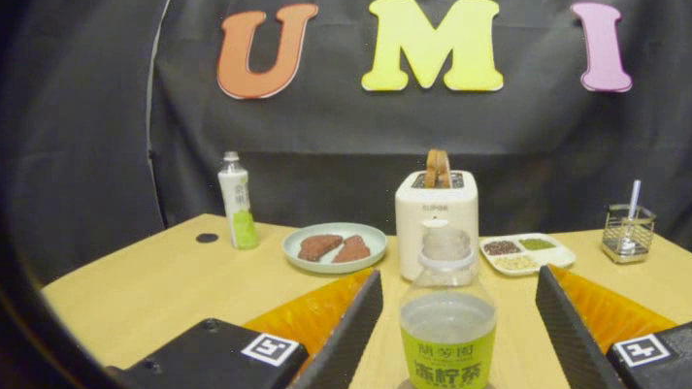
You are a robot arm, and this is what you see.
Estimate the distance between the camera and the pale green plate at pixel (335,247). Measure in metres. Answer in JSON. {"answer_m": 0.609}
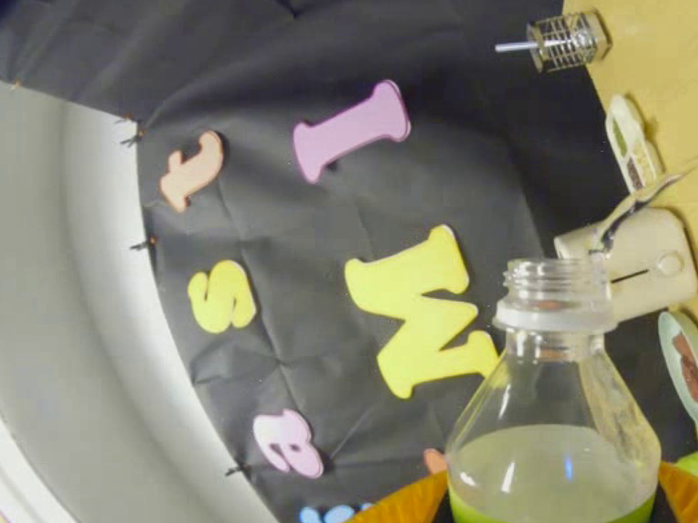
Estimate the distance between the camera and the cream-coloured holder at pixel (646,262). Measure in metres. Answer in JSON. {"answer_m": 0.410}
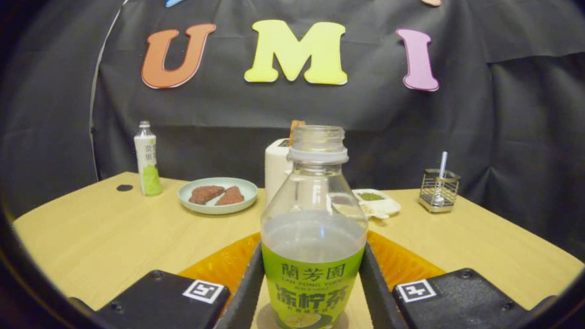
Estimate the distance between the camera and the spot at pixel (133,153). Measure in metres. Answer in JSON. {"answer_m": 0.662}
